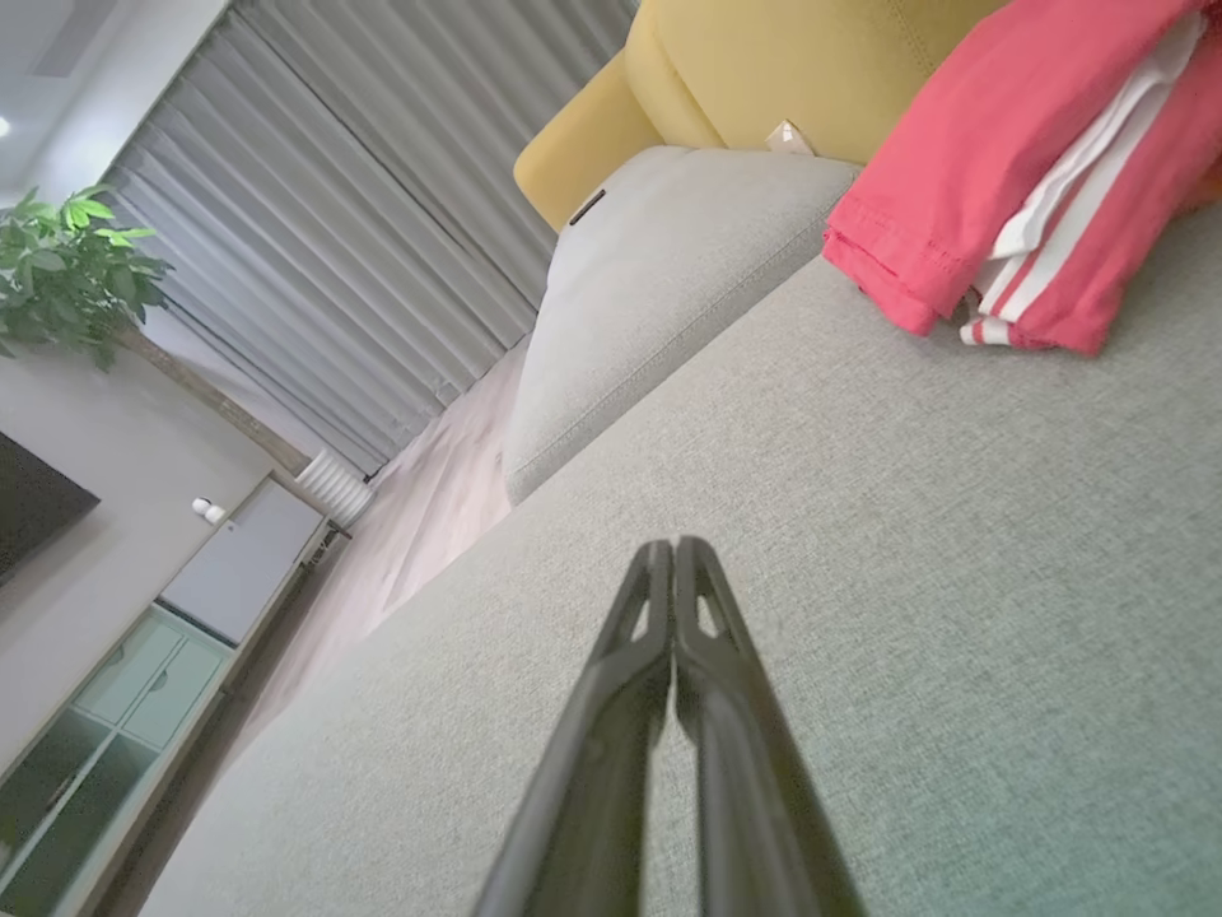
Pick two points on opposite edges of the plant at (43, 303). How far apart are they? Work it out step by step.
True size ≈ 77.0 cm
Edge pixels: (0, 353), (117, 222)
Size in the image = sqrt((117 - 0)^2 + (353 - 222)^2) = 176 px
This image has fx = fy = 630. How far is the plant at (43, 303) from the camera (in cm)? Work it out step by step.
Distance = focal length * true size / size in the image = 630 * 77.0 / 176 = 275.6 cm
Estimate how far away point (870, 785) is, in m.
0.16
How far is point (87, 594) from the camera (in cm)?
228.3
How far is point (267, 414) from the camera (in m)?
3.67
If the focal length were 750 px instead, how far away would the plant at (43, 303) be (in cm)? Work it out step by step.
Distance = focal length * true size / size in the image = 750 * 77.0 / 176 = 328.1 cm
